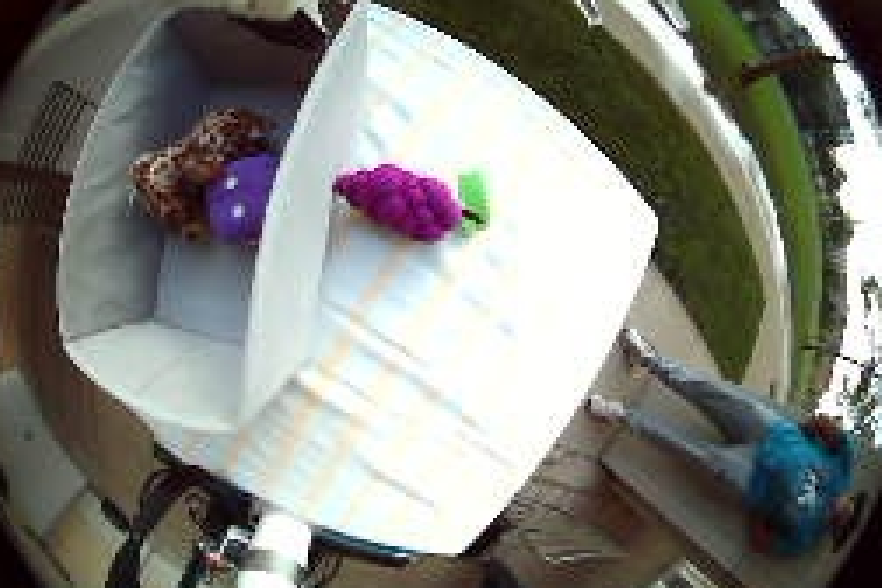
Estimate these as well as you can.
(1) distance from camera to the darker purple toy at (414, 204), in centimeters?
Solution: ~23.5cm
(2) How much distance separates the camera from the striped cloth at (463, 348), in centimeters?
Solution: ~31.9cm
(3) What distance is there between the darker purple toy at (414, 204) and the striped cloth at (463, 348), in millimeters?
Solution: ~179mm
